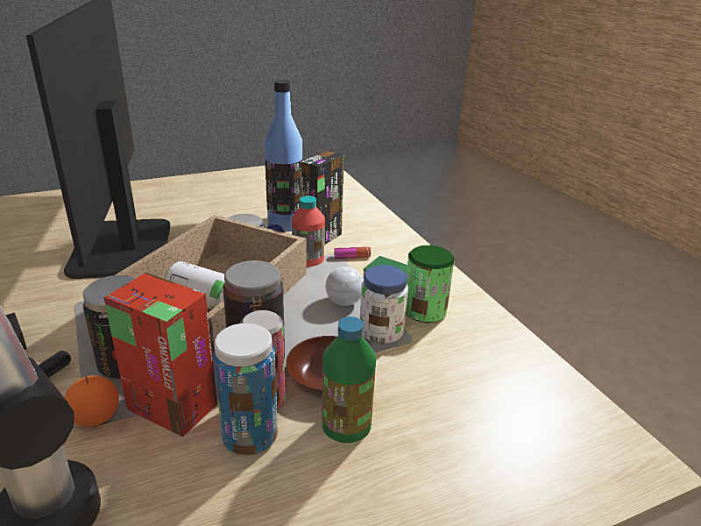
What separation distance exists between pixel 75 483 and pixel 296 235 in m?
0.571

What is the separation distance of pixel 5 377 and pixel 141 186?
3.200 ft

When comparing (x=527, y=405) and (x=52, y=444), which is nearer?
(x=52, y=444)

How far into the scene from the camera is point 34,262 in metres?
1.078

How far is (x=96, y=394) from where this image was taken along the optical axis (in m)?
0.708

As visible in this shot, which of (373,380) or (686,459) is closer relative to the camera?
(373,380)

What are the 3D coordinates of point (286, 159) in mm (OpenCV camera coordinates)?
(-125, -204, 1143)

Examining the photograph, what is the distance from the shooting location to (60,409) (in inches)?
20.97

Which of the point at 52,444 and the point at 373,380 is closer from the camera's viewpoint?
the point at 52,444

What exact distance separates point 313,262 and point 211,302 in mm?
238

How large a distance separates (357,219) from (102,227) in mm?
533

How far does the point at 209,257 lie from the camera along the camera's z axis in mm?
1110

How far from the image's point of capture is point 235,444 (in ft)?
2.266

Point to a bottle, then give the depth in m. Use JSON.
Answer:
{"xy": [348, 383], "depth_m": 0.677}

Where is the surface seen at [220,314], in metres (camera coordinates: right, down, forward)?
(-0.188, 0.074, 0.839)

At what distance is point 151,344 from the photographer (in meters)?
0.668

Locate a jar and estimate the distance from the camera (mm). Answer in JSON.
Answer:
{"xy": [246, 387], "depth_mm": 645}

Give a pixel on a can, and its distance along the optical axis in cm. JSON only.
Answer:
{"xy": [428, 282], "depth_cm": 91.2}

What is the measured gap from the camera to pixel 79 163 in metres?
0.864

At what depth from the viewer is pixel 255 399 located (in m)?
0.657
